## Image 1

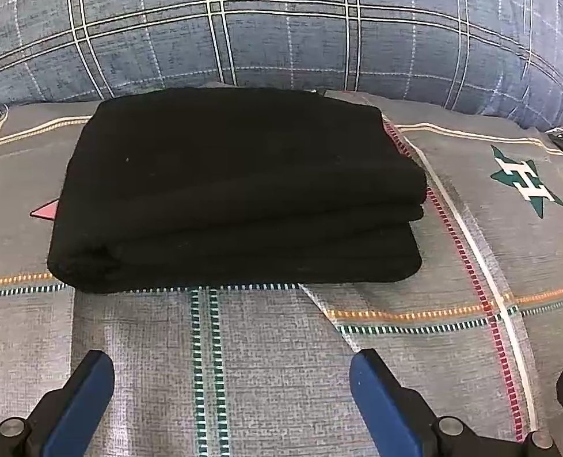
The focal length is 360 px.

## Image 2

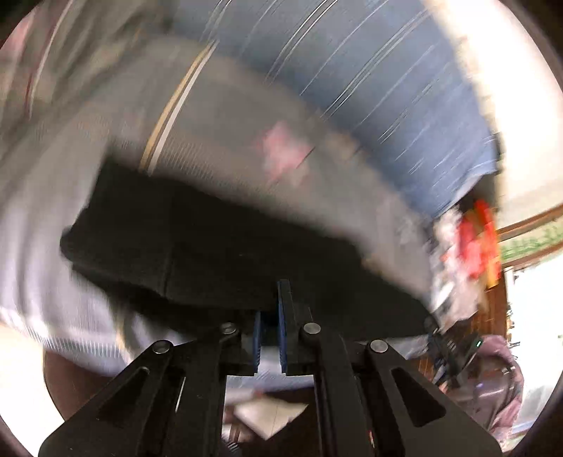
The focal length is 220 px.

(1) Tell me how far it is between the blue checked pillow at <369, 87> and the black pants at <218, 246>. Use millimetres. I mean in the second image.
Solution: 449
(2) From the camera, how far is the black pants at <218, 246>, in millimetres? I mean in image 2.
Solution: 167
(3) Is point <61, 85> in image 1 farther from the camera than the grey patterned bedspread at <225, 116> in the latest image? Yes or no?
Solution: Yes
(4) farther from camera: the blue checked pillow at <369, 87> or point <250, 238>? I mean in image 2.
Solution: blue checked pillow at <369, 87>
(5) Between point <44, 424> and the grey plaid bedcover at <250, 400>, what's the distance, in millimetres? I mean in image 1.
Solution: 113
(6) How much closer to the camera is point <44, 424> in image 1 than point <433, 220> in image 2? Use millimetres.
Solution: 646
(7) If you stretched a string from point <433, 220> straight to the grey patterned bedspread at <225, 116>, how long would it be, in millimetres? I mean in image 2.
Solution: 864
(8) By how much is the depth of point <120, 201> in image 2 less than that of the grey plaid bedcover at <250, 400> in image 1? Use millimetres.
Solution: 25
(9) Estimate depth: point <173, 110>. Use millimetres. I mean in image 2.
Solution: 182
